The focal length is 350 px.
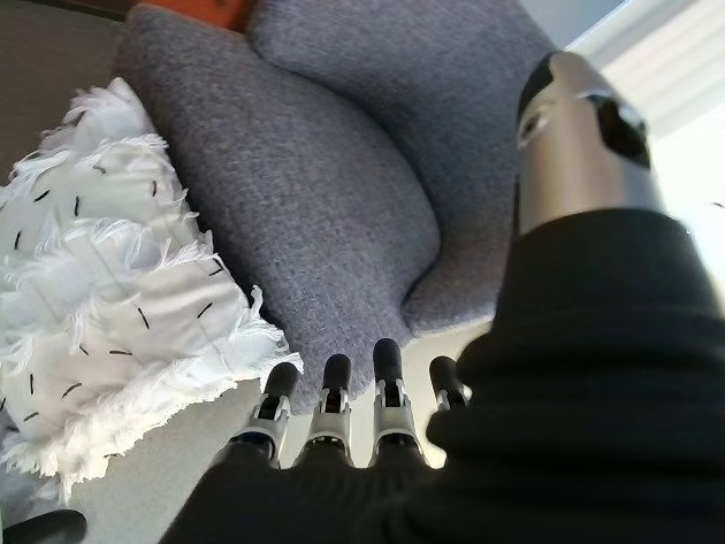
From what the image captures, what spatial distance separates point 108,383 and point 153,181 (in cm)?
24.2

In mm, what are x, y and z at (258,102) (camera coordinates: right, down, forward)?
(-157, -255, 540)

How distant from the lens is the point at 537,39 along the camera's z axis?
0.780 metres

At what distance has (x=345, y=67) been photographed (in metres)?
0.727

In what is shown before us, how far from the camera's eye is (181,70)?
0.476 m

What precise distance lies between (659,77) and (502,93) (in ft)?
3.604

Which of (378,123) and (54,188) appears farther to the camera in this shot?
(378,123)

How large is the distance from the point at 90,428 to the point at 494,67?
0.968m

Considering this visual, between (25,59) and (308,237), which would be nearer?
(308,237)

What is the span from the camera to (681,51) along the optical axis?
4.371ft

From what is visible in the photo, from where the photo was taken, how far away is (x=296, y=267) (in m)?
0.469

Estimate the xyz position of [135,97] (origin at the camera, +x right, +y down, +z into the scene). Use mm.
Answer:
(-282, -217, 443)

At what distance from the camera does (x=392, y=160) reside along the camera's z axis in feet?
2.700

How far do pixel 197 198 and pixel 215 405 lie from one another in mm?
410

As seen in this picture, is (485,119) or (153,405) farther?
(485,119)

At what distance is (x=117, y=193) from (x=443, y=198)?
0.686 metres

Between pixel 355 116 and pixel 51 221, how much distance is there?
22.80 inches

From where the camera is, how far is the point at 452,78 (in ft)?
2.648

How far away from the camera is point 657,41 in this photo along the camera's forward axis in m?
1.324

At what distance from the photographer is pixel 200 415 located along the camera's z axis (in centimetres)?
64.3

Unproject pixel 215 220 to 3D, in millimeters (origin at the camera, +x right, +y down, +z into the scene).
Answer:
(-193, -68, 466)
